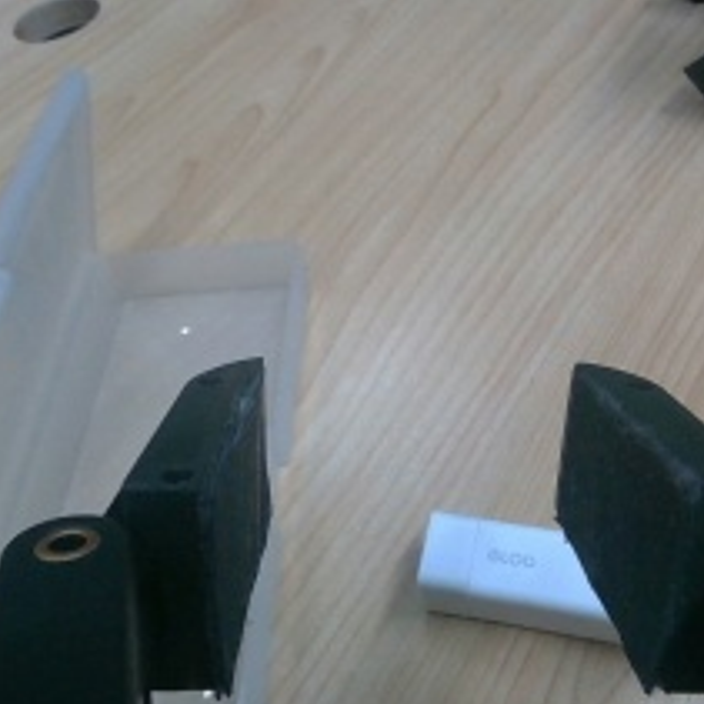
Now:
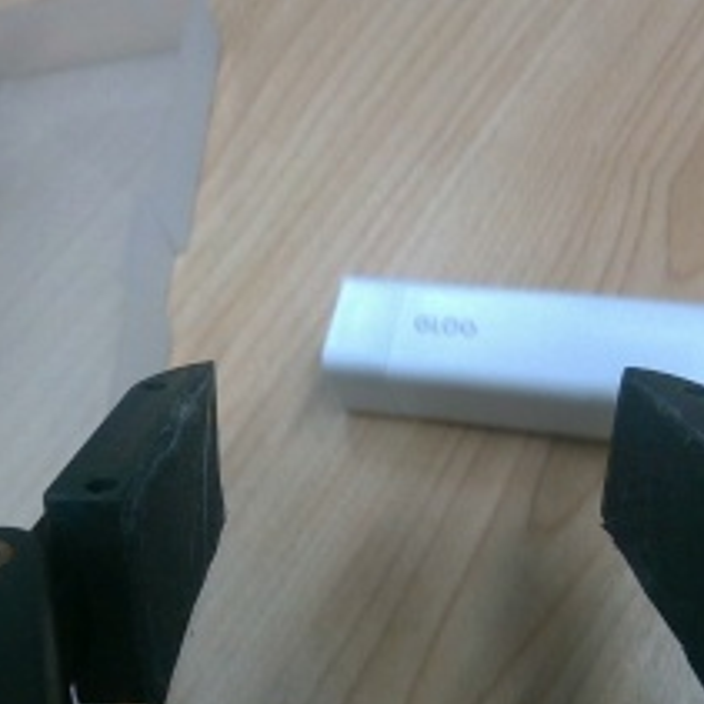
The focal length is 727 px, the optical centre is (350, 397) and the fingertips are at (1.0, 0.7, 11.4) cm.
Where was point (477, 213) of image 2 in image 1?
[521, 447]
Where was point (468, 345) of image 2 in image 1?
[530, 573]
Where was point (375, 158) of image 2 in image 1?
[439, 393]
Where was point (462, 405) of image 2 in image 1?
[519, 614]
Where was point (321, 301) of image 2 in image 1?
[401, 517]
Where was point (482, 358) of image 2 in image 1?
[541, 585]
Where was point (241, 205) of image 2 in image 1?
[333, 425]
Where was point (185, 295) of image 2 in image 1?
[289, 502]
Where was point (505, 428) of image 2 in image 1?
[551, 632]
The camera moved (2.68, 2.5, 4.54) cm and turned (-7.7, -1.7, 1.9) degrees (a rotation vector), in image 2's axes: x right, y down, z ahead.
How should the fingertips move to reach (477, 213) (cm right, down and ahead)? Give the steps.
Match in image 1: (521, 447)
Lens distortion: small
With the camera's turn undone = (521, 447) rotated by (7.7, 1.7, -1.9) degrees = (544, 343)
Shift in y = 343 - 213 = 130 px
Pixels from centre = 343 - 397 = -54 px
Depth = (focal length × move down - pixels from centre × move ahead) / shift = (727 × 2.5 - (-54) × 4.54) / 130 = (1817.5 - (-245.16)) / 130 = 2062.66 / 130 = 15.9 cm
Right of the camera = (x - centre x) × depth / focal length = (477 - 350) × 15.9 / 727 = 2.8 cm
Down from the camera = (y - centre y) × depth / focal length = (213 - 397) × 15.9 / 727 = -4.0 cm
From the fingertips = (right, down, depth) - fingertips = (2.8, -4.0, 15.9) - (1.0, 0.7, 11.4) = (1.8, -4.7, 4.5) cm
Is that point where the fingertips would close? no
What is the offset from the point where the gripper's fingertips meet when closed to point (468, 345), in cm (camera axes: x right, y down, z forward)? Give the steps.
Match in image 1: (530, 573)
Lens distortion: small
With the camera's turn undone = (530, 573) rotated by (7.7, 1.7, -1.9) degrees = (553, 467)
Shift in y = 467 - 345 = 122 px
Pixels from centre = 467 - 397 = 70 px
Depth = (focal length × move down - pixels from centre × move ahead) / shift = (727 × 2.5 - 70 × 4.54) / 122 = (1817.5 - 317.8) / 122 = 1499.7 / 122 = 12.3 cm
Right of the camera = (x - centre x) × depth / focal length = (468 - 350) × 12.3 / 727 = 2.0 cm
Down from the camera = (y - centre y) × depth / focal length = (345 - 397) × 12.3 / 727 = -0.9 cm
From the fingertips = (right, down, depth) - fingertips = (2.0, -0.9, 12.3) - (1.0, 0.7, 11.4) = (1.0, -1.6, 0.9) cm
Is that point where the fingertips would close? maybe
